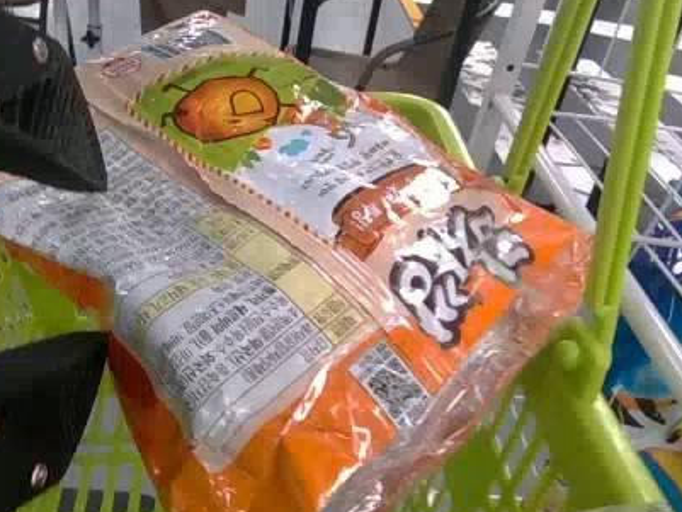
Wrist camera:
Prompt: How far is the surface at column 541, row 167 from where the picture was taken (centimeters)? Digits only.
Response: 37.1

Prompt: Please tell me the depth of the surface at column 67, row 170 as seen from the camera. In centimeters, please. Digits only.
Response: 15.9

Prompt: depth of the surface at column 63, row 138
In centimeters, please. Digits only.
Response: 15.6

Prompt: How far is the surface at column 67, row 170 located from the surface at column 22, row 79 (centimeters)? Digits only.
Response: 2.6

Prompt: Along the viewing direction, how far away is the surface at column 4, row 159 (centimeters)? Digits only.
Response: 14.7

Prompt: which is nearer, the surface at column 80, row 148 or the surface at column 22, row 79
Response: surface at column 22, row 79

Prompt: How far from the camera would you say the surface at column 58, row 422 is (centimeters)? Digits only.
Response: 15.4

Prompt: How far is it from the surface at column 63, row 138 over to the surface at column 541, row 167 (centimeters)? Digits only.
Response: 27.8

